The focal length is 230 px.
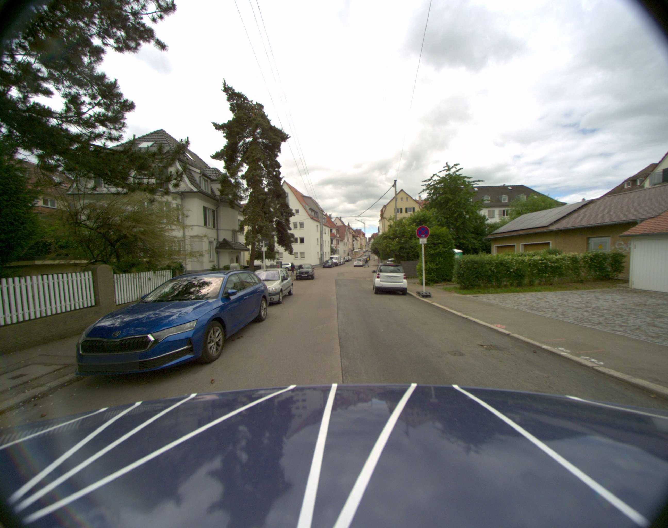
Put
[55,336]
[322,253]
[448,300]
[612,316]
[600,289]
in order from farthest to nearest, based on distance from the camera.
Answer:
[322,253], [600,289], [448,300], [612,316], [55,336]

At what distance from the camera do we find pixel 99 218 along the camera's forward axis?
6.70 m

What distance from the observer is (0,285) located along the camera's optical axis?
14.6 ft

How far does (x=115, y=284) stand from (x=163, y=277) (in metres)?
1.85

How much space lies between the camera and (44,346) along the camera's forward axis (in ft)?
15.2

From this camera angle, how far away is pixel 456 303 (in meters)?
8.95

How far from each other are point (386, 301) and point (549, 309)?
204 inches

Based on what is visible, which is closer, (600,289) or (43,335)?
(43,335)

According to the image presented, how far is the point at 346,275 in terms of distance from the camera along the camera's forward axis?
25.1 m

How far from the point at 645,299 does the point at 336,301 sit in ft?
36.8

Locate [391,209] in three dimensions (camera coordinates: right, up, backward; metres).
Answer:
(14.46, 14.70, -60.84)

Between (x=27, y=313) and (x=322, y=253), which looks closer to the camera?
(x=27, y=313)

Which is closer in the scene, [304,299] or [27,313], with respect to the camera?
[27,313]

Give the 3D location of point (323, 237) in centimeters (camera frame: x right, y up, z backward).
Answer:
(-263, 657, -5299)

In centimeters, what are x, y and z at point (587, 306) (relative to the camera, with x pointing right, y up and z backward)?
(828, -130, -772)

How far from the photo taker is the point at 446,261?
46.2 ft

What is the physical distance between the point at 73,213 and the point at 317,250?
41.3m

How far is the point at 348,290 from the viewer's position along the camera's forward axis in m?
13.1

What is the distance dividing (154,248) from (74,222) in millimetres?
1987

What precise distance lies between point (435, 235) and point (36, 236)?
1526 centimetres

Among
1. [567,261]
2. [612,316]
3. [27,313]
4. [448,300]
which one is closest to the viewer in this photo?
[27,313]

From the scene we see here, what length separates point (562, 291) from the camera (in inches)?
417

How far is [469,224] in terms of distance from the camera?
86.9 feet
